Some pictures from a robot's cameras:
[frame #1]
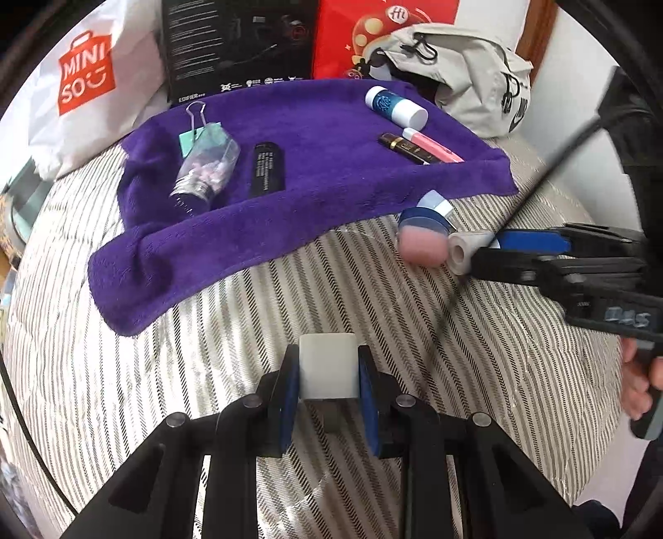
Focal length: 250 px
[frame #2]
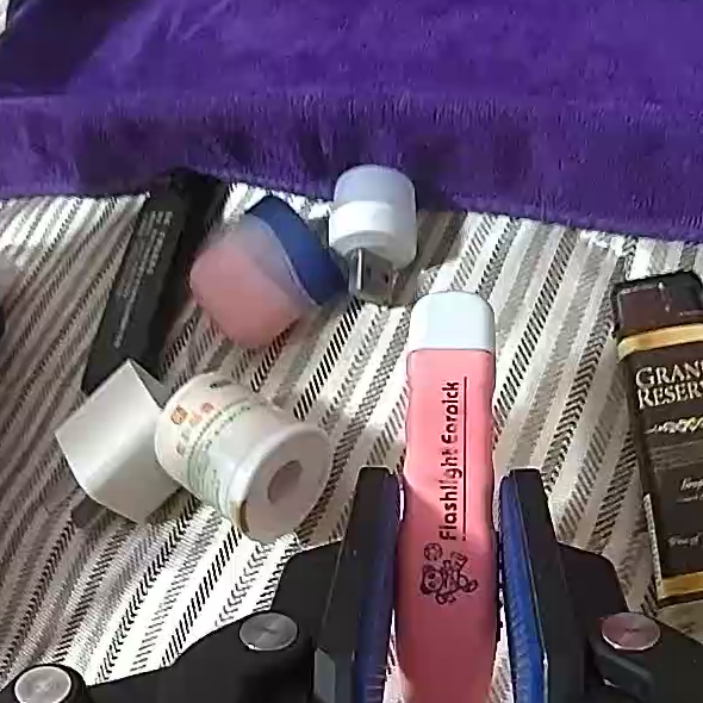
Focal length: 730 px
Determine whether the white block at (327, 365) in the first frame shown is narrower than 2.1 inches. yes
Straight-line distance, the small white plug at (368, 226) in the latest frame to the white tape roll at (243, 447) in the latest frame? around 2.5 inches
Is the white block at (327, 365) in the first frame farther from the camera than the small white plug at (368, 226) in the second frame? no
